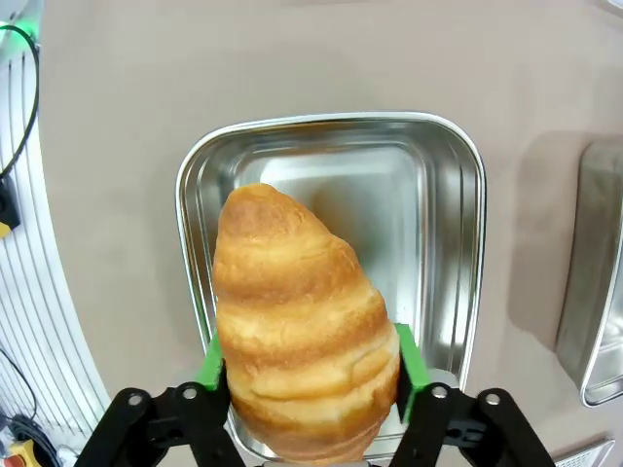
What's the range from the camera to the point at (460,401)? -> 0.091 metres
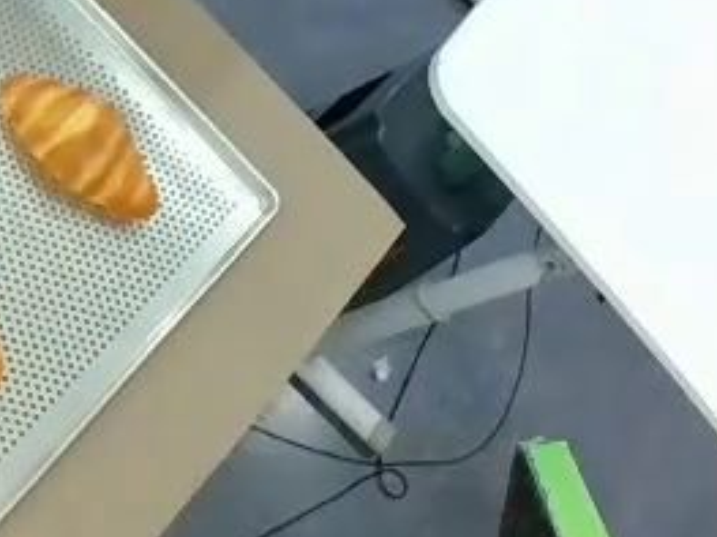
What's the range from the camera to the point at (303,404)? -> 1.760 metres
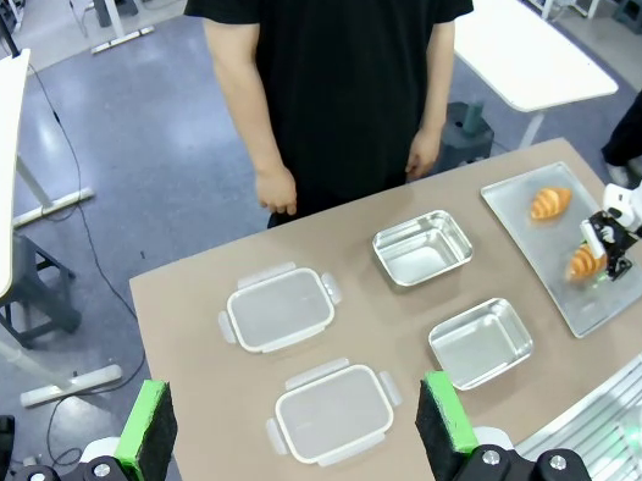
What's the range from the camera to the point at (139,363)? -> 1.634 metres
